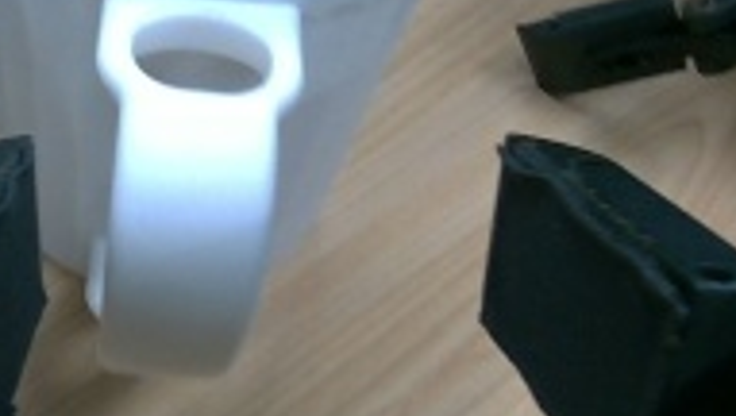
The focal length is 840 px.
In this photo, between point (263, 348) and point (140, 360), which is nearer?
point (140, 360)

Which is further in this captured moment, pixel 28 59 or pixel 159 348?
pixel 28 59

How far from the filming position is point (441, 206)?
0.224 meters

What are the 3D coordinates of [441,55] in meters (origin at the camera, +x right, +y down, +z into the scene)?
(0.021, -0.046, 0.261)

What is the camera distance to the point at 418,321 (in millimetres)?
201

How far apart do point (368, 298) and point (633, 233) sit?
11.7cm

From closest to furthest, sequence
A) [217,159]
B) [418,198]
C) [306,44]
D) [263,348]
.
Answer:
[217,159]
[306,44]
[263,348]
[418,198]

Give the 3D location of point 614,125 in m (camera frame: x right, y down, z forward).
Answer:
(0.071, -0.024, 0.263)

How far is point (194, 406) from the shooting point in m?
0.171

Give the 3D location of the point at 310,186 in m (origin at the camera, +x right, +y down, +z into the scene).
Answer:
(-0.012, -0.004, 0.170)

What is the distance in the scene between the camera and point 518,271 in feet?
0.346

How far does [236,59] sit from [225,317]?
0.042 m

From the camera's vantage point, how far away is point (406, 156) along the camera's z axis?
0.232 meters

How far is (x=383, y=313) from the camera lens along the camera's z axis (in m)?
0.199

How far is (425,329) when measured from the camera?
20.0 centimetres

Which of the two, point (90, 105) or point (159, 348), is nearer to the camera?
point (159, 348)

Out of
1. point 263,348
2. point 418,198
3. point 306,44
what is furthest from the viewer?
point 418,198

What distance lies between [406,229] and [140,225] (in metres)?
0.125

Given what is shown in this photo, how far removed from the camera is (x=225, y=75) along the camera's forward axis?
0.129m

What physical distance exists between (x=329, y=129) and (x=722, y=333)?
0.089 meters

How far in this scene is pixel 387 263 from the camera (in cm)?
20.8

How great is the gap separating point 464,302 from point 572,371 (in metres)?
0.114

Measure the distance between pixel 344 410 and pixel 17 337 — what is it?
0.101m
